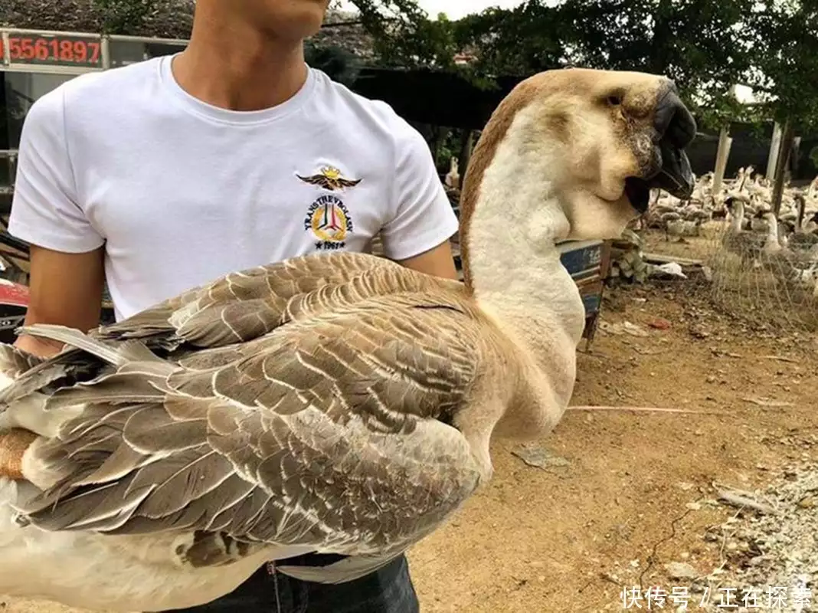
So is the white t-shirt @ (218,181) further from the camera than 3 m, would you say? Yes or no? No
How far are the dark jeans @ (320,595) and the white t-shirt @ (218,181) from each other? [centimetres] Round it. approx 49 cm
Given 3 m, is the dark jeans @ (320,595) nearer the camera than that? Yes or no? Yes
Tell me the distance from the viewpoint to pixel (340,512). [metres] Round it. 1.16 m, roughly.
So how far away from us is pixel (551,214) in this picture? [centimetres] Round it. Looks like 127 cm.
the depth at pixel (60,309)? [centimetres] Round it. About 134 cm.
